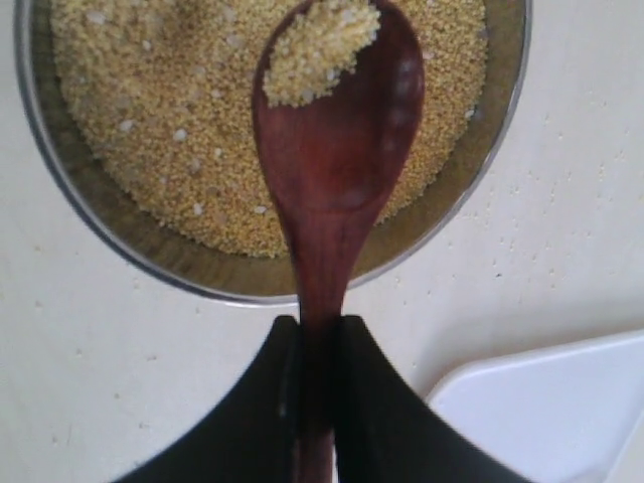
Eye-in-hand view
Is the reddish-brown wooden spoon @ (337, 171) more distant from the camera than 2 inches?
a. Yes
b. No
a
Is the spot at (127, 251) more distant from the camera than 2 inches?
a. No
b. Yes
b
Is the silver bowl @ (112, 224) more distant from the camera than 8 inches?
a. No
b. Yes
a
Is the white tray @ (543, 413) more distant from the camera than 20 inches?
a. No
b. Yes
a
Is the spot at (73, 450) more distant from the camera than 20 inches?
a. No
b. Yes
a
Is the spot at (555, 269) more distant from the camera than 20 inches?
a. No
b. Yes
a
